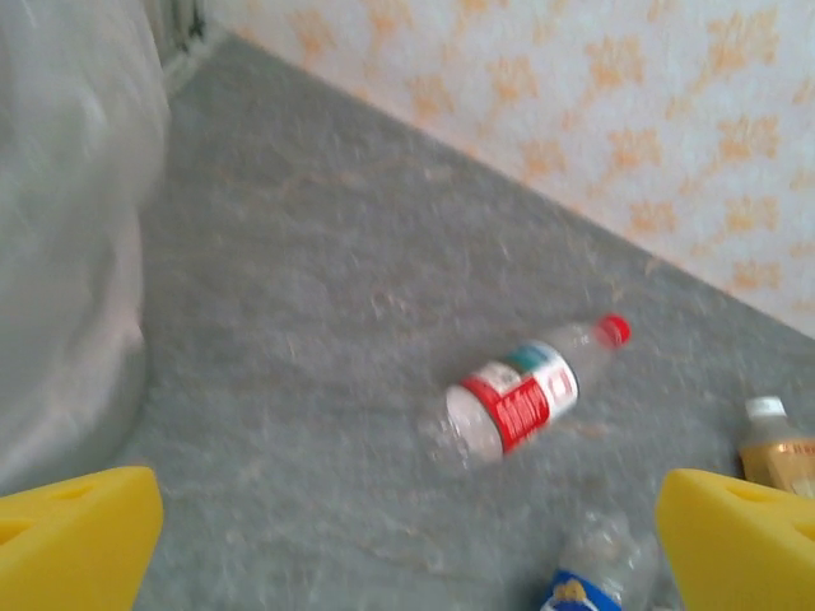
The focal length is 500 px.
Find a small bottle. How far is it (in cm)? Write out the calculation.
Pixel: (504, 401)
Endpoints: (504, 356), (551, 420)
Size in the image = √((551 − 504)² + (420 − 356)²) = 79 px
True size ≈ 6.3 cm
Distance = focal length × true size ÷ size in the image = 500 × 6.3 ÷ 79 = 39.9 cm
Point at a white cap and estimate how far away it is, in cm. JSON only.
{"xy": [762, 406], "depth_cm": 48.6}
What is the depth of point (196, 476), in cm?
35.6
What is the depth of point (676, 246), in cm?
58.1
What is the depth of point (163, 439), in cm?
36.0
